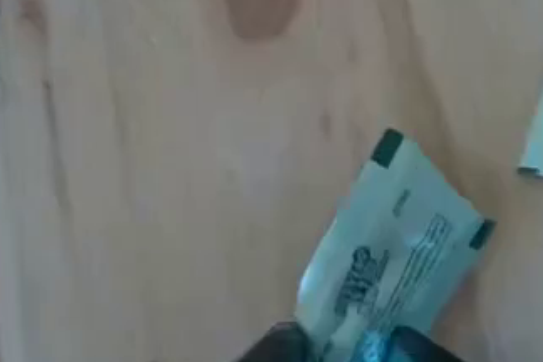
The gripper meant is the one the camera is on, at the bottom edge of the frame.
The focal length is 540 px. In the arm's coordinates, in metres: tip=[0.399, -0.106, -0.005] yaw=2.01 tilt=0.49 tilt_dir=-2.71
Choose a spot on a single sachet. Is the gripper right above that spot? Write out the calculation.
Single sachet: pixel (389, 265)
Where the gripper would land: (350, 357)
Offset right in the image: about 0.007 m
Offset up in the image: about 0.017 m
Image right, in the arm's axes = (cos(yaw), sin(yaw)) = (cos(2.01), sin(2.01)) = (-0.425, 0.905)
Image up, in the arm's axes = (-sin(yaw), cos(yaw)) = (-0.905, -0.425)
Move = offset right * image right + offset up * image up = 0.007 * (-0.425, 0.905) + 0.017 * (-0.905, -0.425) = (-0.018, -0.001) m
Goal = tip + move = (0.399, -0.106) + (-0.018, -0.001) = (0.381, -0.107) m
Distance to move = sqrt((-0.018)^2 + (-0.001)^2) = 0.018 m
Lined up (within 0.02 m)? 0.018 < 0.02, so yes
